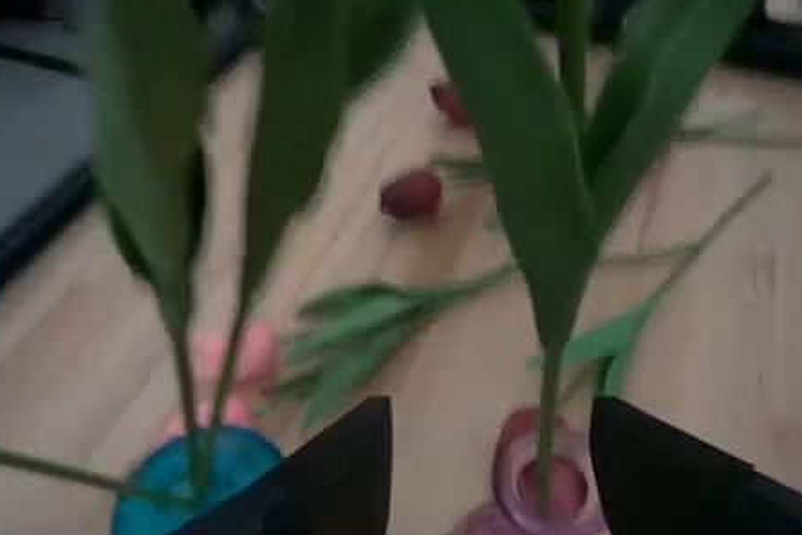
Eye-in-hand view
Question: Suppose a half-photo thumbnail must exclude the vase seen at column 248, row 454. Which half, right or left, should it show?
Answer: Right

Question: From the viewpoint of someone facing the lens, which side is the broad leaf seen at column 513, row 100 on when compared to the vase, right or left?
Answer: Left

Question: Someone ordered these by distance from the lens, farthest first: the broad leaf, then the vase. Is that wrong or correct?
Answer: Wrong

